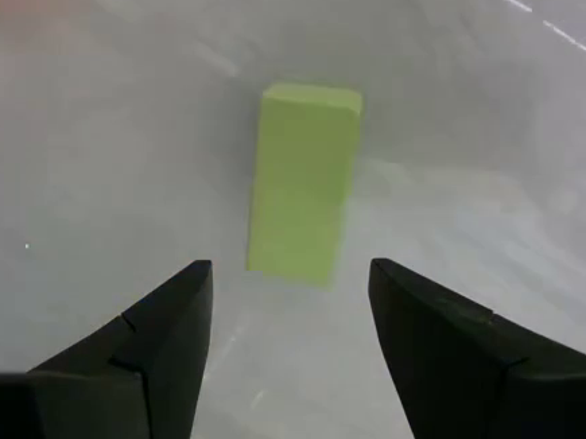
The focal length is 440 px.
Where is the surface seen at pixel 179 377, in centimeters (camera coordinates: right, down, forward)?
(-1.9, 2.6, 7.2)

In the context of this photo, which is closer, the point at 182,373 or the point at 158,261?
the point at 182,373

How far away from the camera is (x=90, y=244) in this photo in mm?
197

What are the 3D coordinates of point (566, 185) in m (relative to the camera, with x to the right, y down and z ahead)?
(0.092, -0.012, 0.154)

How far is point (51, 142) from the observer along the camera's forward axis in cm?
17.9

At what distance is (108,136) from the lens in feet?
0.570

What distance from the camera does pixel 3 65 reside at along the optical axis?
16.8cm

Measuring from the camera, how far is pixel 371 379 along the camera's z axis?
0.202 metres

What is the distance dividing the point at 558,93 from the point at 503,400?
0.116m

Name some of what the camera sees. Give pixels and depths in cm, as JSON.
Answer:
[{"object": "small yellow-green block", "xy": [302, 182], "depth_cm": 13.8}]

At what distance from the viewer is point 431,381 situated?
0.083m

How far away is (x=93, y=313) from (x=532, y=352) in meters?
0.202

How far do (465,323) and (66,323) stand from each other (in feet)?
0.688

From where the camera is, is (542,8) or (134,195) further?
(134,195)

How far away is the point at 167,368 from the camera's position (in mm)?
65

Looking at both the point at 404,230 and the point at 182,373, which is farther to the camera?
the point at 404,230

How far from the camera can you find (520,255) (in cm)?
16.7

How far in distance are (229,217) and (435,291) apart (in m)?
0.106
